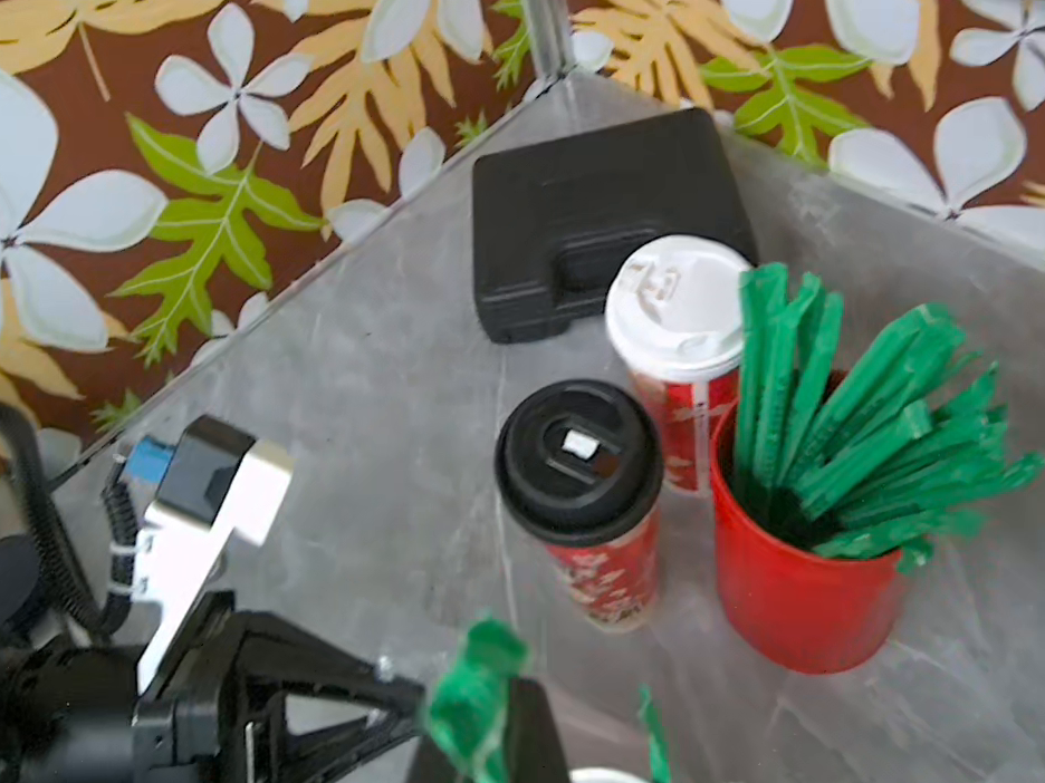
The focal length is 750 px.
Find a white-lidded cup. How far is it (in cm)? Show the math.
Location: (678, 286)
Opposite edges: (620, 356), (738, 368)
Span in the image = √((738 − 620)² + (368 − 356)²) = 119 px
Physical span ≈ 6.3 cm
Depth = focal length × physical span ÷ span in the image = 750 × 6.3 ÷ 119 = 39.7 cm
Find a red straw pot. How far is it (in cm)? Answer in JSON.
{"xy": [812, 610], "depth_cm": 39.3}
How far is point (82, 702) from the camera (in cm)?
28.6
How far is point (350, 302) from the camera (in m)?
0.760
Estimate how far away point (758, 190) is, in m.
0.707
